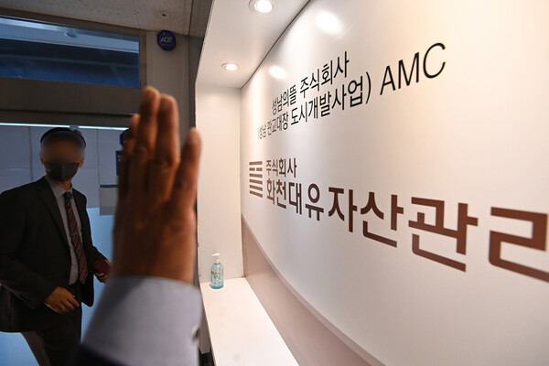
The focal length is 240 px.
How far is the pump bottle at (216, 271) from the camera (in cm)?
142.3
